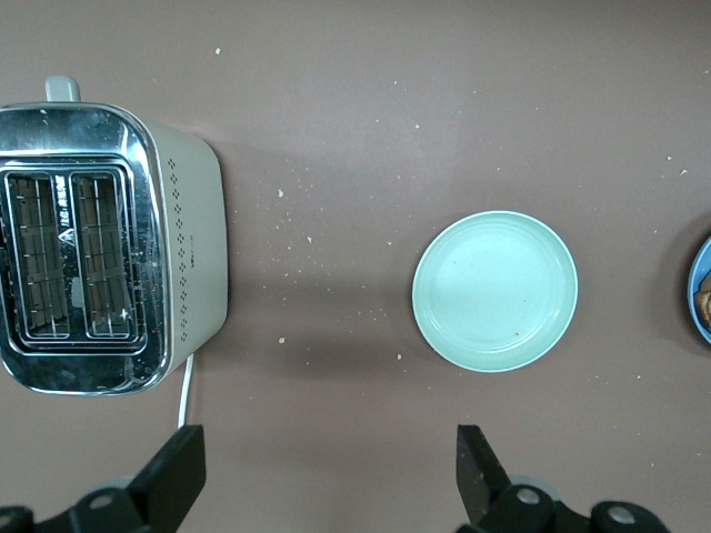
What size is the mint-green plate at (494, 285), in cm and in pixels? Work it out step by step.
Real size ≈ 20.0 cm
Opposite edges: (412, 291), (577, 291)
Apparent size = 577 - 412 = 165 px
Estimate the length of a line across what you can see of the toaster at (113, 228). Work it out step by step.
Real size ≈ 24.1 cm
Opposite edges: (113, 106), (113, 394)
Apparent size = 394 - 106 = 288 px
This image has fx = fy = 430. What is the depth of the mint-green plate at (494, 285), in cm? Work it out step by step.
Distance from the camera = focal length * real size / apparent size = 430 * 20.0 / 165 = 52.1 cm
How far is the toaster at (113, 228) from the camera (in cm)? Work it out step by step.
Distance from the camera = focal length * real size / apparent size = 430 * 24.1 / 288 = 36.0 cm
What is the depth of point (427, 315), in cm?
53.3
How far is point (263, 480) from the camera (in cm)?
58.5
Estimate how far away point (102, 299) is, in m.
0.373
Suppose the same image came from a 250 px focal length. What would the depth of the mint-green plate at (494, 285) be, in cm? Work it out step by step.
Distance from the camera = focal length * real size / apparent size = 250 * 20.0 / 165 = 30.3 cm
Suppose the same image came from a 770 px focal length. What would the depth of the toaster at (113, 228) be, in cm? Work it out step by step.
Distance from the camera = focal length * real size / apparent size = 770 * 24.1 / 288 = 64.4 cm
